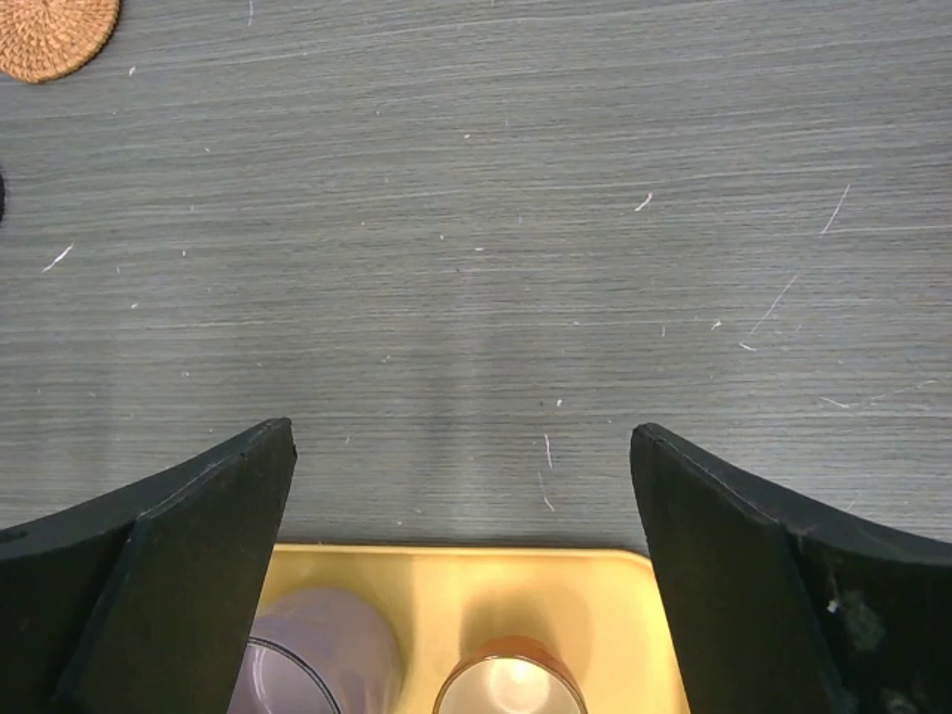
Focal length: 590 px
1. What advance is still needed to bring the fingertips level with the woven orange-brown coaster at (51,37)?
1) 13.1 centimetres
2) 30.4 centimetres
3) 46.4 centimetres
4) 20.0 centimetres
2)
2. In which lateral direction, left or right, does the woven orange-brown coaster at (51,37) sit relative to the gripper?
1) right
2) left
2)
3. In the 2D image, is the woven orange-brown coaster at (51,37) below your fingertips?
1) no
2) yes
1)
